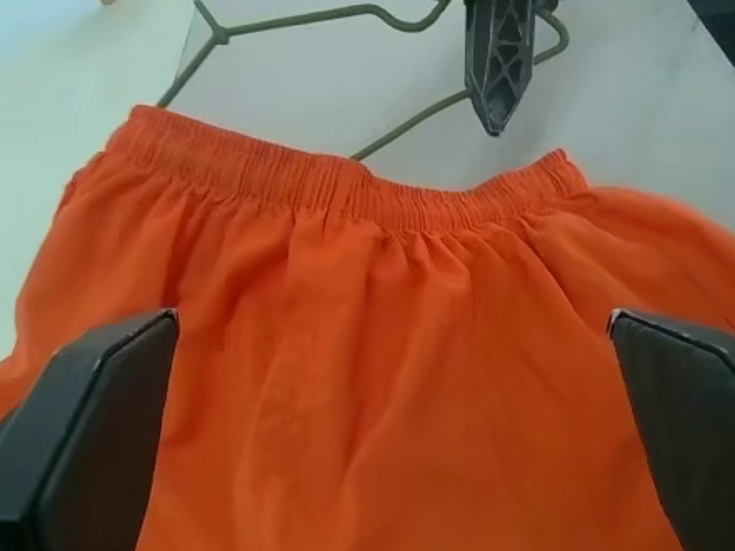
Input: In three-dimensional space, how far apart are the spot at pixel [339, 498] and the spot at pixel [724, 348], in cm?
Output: 16.3 centimeters
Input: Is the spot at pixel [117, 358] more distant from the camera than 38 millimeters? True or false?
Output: true
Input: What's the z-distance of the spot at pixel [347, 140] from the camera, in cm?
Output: The spot at pixel [347, 140] sits about 44.8 centimeters away.
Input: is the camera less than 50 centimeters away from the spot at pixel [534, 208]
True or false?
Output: true
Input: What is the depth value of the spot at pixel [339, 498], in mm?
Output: The depth is 221 millimeters.
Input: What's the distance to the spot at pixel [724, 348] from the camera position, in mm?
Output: It's 82 millimeters away.
